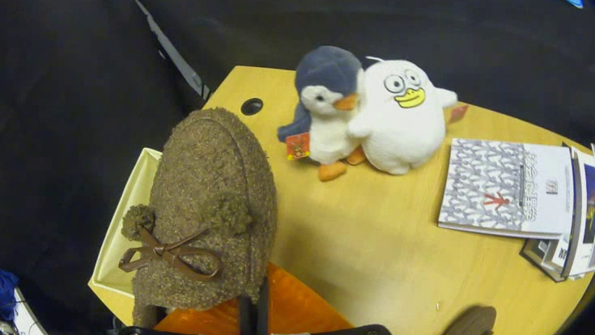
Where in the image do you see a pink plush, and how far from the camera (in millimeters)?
There isn't a pink plush in this view.
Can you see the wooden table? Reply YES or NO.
YES
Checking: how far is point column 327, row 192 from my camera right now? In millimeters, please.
Estimated at 460 millimeters.
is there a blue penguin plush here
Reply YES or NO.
YES
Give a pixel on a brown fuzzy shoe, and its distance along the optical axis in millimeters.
column 210, row 206, 111 millimeters
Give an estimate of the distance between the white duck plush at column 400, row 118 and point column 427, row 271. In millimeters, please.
Somewhere around 265 millimeters.
